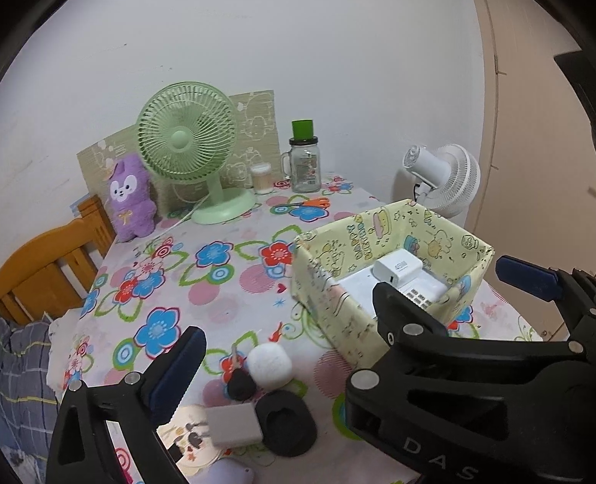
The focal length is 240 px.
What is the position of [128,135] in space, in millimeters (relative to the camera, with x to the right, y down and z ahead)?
(-452, -298, 466)

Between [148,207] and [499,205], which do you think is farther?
[499,205]

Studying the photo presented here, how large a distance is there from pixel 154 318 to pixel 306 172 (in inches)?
18.20

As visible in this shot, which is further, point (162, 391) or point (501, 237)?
point (501, 237)

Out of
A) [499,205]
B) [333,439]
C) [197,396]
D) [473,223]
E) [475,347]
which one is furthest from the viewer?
[473,223]

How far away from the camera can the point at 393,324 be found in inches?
3.22

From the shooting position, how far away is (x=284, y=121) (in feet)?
2.03

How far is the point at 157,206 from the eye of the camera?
59.9 centimetres

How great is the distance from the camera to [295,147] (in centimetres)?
54.3

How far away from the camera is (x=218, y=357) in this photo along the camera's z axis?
242mm

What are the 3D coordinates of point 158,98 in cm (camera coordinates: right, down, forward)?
(-25.6, -27.3, 31.9)

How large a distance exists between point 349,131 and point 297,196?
316 mm

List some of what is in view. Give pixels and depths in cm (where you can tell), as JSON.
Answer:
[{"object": "small cup", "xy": [262, 178], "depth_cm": 60.6}, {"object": "wooden chair", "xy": [41, 270]}, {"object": "purple plush", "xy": [130, 197], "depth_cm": 47.0}, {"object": "grey block", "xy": [233, 425], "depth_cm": 15.4}, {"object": "black car key", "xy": [239, 383], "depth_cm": 21.1}, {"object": "yellow cartoon-print box", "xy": [336, 316], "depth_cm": 19.6}]

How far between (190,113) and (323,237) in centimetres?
32.7

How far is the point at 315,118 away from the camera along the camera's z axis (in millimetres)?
640

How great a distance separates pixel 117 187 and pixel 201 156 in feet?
0.94

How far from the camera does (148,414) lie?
0.05 metres

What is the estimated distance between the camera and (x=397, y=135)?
2.477ft
